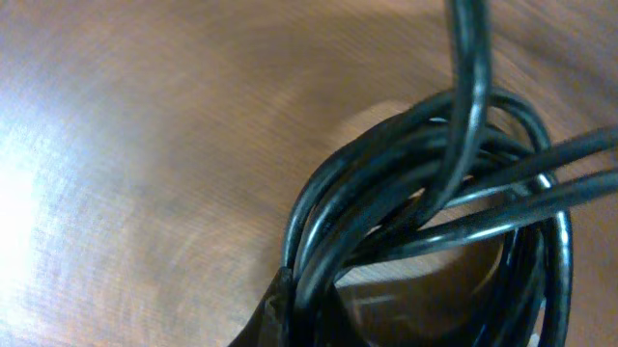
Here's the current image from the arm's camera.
Would the spot at (x=61, y=147) be farther from the viewpoint than the spot at (x=573, y=330)? No
Depth of the spot at (x=372, y=58) from the viewer? [cm] A rough figure will do. Roughly 11 cm
Q: distance between the spot at (x=74, y=126) and the spot at (x=387, y=63)? [cm] A rough figure will do. Roughly 11 cm
How far are the spot at (x=208, y=84) and the spot at (x=573, y=330) from each other? [cm] A rough figure will do. Roughly 18 cm
